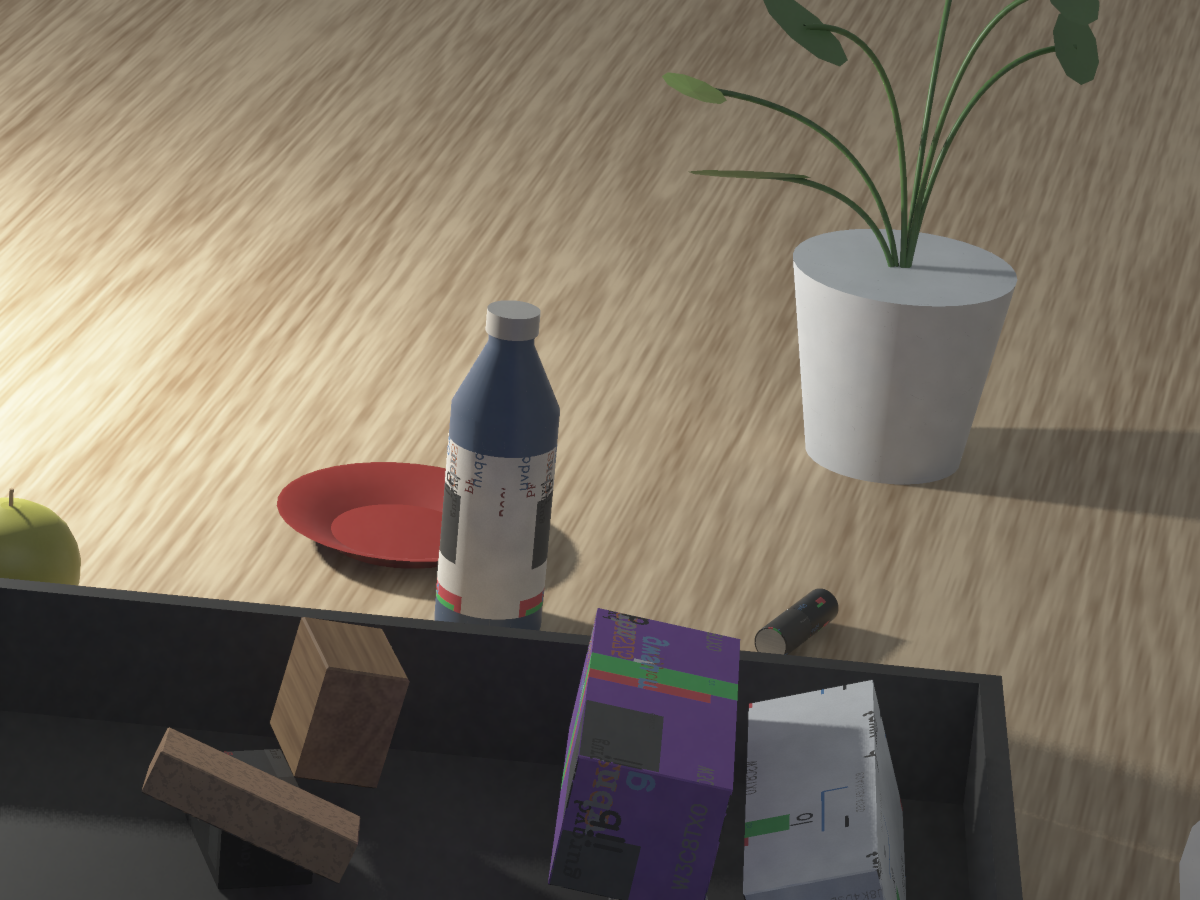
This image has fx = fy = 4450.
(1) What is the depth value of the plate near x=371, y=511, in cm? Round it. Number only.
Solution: 268
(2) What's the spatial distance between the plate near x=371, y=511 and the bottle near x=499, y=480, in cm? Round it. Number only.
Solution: 21
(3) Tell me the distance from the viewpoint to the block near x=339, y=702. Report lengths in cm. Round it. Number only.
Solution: 225
